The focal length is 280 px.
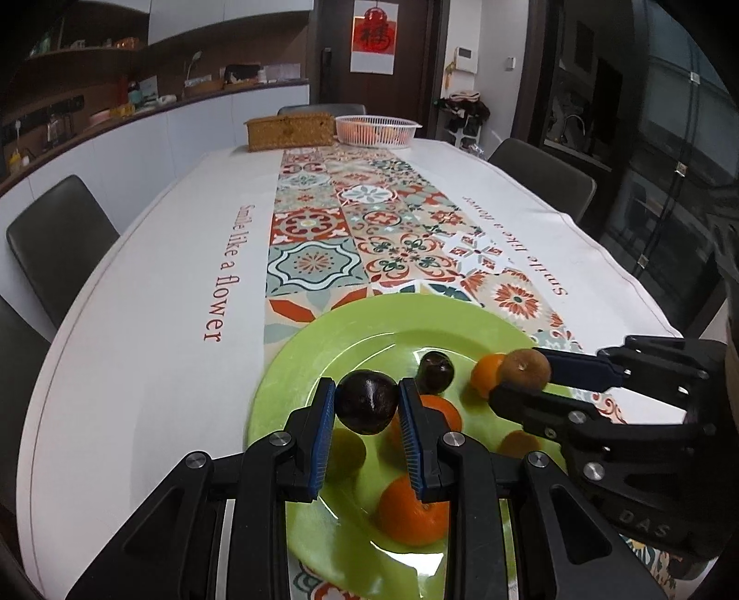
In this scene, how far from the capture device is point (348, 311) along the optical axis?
0.21 metres

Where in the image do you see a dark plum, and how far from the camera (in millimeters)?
(367, 402), 107 millimeters

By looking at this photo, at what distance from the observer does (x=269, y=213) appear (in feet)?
1.23

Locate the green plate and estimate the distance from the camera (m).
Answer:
[295, 369], 0.178 m

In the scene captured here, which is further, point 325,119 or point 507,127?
point 507,127

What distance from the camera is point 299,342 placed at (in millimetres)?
191

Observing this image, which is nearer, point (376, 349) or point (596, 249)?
point (376, 349)

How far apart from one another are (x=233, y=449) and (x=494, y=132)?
2.17 m

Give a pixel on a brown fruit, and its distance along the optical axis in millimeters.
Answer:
(526, 369), 116 millimeters

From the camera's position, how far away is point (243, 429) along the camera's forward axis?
164 mm

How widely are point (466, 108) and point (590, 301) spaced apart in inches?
74.68

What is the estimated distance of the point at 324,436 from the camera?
0.09 metres

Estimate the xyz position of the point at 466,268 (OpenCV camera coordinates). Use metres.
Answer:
(0.113, -0.051, 0.304)

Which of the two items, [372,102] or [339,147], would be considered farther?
[372,102]

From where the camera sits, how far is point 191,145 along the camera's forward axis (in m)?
1.28

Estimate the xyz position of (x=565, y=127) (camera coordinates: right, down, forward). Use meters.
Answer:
(1.904, -1.783, 1.770)

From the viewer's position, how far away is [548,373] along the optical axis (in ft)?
0.38

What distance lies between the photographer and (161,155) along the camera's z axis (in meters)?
1.10

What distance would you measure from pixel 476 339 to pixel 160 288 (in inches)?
12.64

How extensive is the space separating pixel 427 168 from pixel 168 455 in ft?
2.25

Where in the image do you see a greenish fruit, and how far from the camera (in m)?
[348,450], 0.146 m
